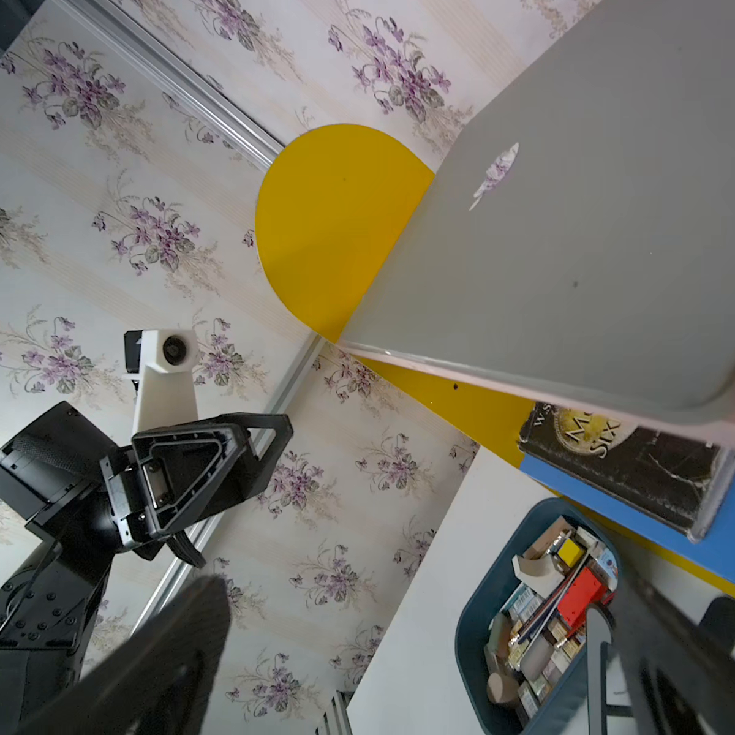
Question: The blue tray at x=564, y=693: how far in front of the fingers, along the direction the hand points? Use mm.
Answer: 174

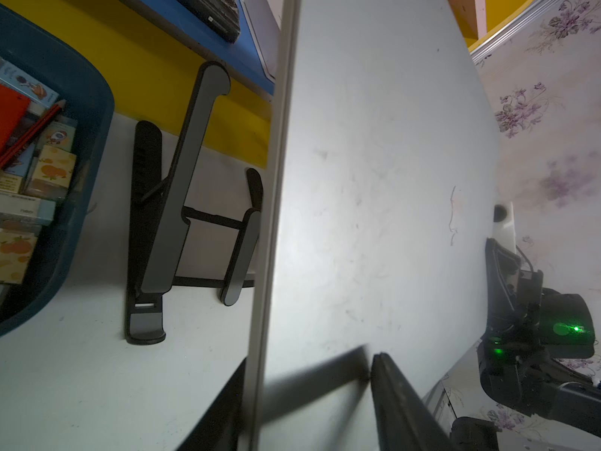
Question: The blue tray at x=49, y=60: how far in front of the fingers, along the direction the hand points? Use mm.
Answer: 202

